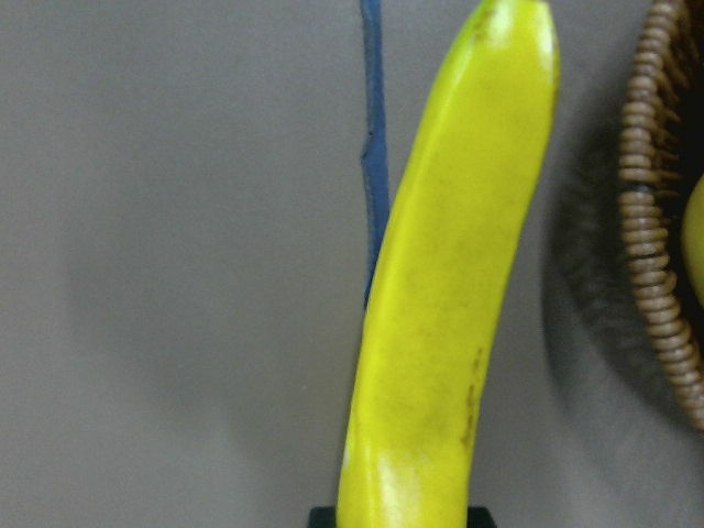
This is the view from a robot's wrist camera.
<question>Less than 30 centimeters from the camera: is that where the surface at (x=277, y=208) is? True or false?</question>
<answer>true</answer>
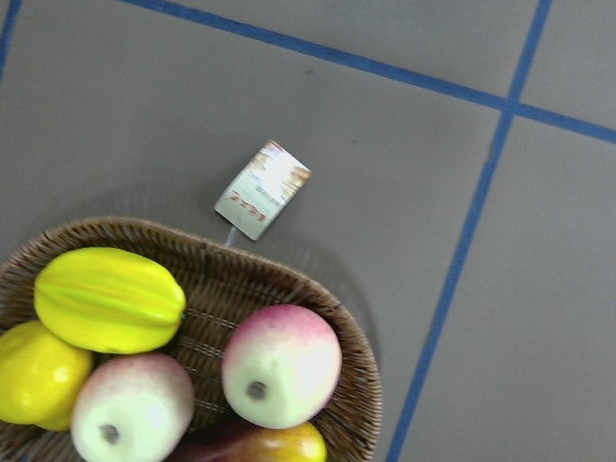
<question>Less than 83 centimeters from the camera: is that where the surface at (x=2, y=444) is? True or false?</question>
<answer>true</answer>
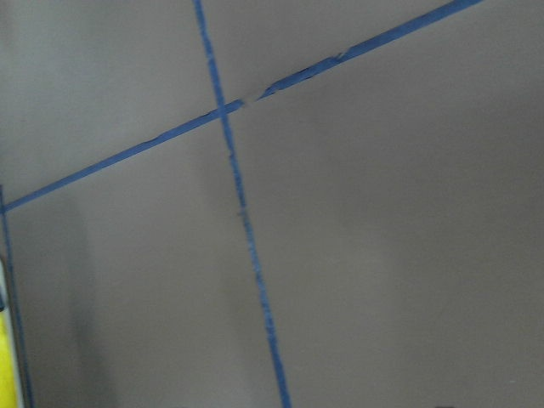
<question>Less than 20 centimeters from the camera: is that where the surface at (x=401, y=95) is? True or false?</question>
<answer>false</answer>
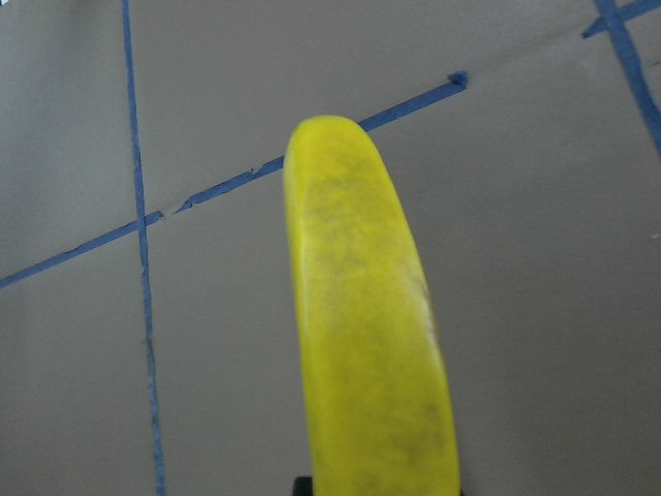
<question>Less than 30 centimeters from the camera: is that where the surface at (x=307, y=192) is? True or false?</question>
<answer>true</answer>
